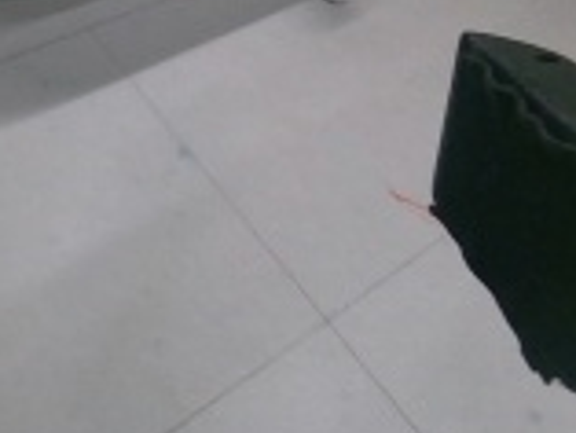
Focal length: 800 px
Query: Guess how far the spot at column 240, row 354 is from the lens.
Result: 16.3 centimeters
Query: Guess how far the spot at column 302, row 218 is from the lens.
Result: 18.6 centimeters
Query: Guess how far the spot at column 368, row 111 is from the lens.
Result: 21.1 centimeters
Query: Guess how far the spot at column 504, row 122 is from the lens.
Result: 10.0 centimeters
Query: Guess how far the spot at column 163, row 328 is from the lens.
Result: 16.0 centimeters
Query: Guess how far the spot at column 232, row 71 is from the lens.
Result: 20.2 centimeters
